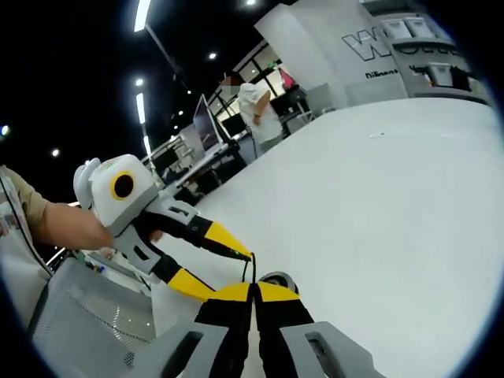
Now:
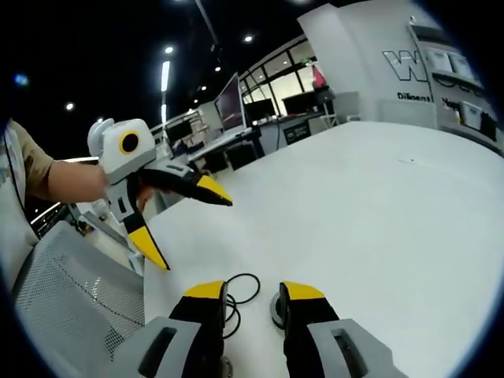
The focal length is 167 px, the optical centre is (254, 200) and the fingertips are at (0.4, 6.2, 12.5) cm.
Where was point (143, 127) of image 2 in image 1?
[136, 164]
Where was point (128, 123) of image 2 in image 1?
[117, 161]
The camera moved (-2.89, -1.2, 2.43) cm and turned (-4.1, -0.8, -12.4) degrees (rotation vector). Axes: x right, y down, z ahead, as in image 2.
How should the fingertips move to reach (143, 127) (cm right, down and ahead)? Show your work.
Same point in image 1: (136, 164)
Lens distortion: too large to triangulate
Depth by eye ≈ 15.7 cm
Right of the camera ≈ -13.5 cm
Down from the camera ≈ -8.8 cm
Offset = (right, down, depth) - fingertips = (-13.5, -8.8, 15.7) - (0.4, 6.2, 12.5) = (-13.9, -15.0, 3.2) cm
Between the fingers? no
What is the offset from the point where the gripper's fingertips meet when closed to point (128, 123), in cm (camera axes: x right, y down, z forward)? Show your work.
Same point in image 1: (117, 161)
Lens distortion: too large to triangulate
Depth by eye ≈ 13.9 cm
Right of the camera ≈ -14.7 cm
Down from the camera ≈ -9.0 cm
Offset = (right, down, depth) - fingertips = (-14.7, -9.0, 13.9) - (0.4, 6.2, 12.5) = (-15.1, -15.2, 1.4) cm
Between the fingers? no
